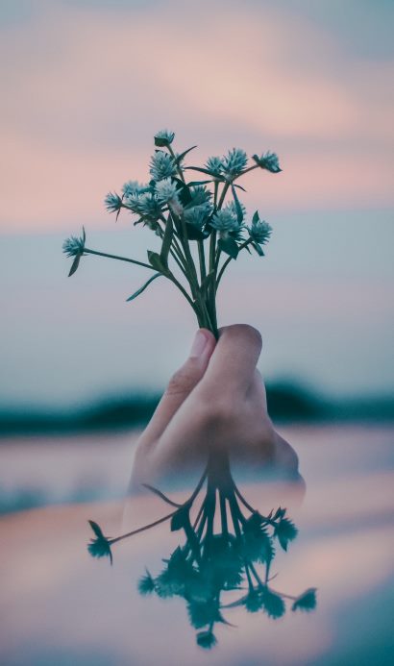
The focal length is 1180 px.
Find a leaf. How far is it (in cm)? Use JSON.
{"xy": [166, 241], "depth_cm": 63.2}
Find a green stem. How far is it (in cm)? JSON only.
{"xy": [118, 258], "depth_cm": 63.4}
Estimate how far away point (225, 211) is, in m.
0.631
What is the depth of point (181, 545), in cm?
54.6
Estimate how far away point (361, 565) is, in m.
0.529
